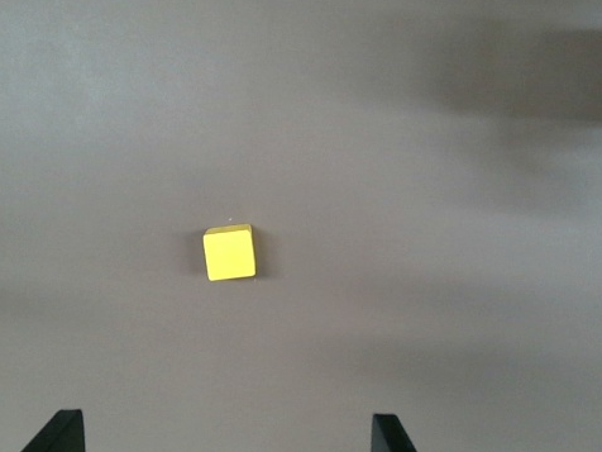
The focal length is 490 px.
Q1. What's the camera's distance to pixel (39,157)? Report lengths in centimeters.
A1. 53.3 centimeters

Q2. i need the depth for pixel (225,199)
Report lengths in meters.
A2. 0.550 meters

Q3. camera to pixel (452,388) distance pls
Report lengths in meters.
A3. 0.592 meters

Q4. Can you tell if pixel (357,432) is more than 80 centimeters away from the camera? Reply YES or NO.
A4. NO

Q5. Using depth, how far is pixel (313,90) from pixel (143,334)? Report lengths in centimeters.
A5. 34.2 centimeters

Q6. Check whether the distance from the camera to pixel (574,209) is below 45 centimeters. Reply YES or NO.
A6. NO

